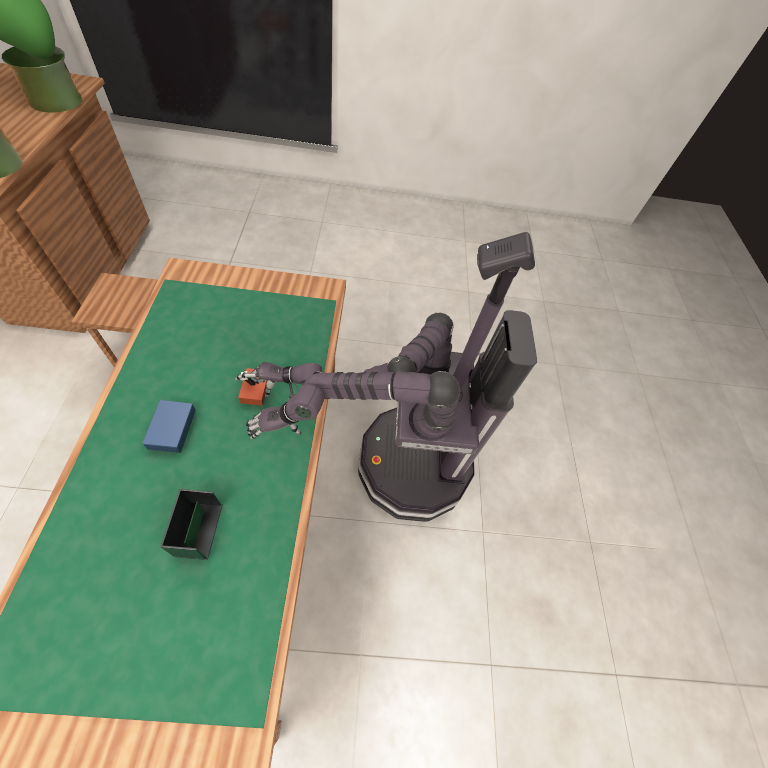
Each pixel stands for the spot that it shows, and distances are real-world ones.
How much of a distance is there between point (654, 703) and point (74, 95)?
4202mm

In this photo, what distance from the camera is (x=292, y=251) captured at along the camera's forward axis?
3334 millimetres

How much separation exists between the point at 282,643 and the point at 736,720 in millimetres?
2176

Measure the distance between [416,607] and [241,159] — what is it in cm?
371.5

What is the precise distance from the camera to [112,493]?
57.45 inches

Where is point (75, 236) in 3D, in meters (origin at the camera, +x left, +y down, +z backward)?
(1.751, -0.837, -2.447)

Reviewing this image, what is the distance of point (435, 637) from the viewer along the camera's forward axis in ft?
6.633

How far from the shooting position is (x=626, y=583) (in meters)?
2.252

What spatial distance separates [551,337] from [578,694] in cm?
213.9

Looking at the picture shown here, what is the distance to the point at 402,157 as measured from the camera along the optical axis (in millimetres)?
3630

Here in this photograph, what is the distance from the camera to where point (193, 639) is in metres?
1.262

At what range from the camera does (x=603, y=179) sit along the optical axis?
12.069ft

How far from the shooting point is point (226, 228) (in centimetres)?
339.4

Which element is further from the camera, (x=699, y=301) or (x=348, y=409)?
(x=699, y=301)

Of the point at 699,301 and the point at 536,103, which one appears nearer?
the point at 536,103

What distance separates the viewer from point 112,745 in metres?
1.123

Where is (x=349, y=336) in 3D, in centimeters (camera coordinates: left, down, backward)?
(23.5, -32.4, -294.2)

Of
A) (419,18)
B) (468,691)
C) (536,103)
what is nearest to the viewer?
(468,691)

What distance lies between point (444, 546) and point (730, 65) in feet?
12.244

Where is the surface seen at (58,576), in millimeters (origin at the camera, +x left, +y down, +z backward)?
(989, 585, -1311)

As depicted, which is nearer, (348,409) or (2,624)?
(2,624)

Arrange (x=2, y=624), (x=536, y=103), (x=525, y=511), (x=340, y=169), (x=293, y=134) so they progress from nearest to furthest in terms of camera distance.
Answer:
1. (x=2, y=624)
2. (x=525, y=511)
3. (x=536, y=103)
4. (x=293, y=134)
5. (x=340, y=169)

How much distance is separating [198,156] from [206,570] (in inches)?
143.45
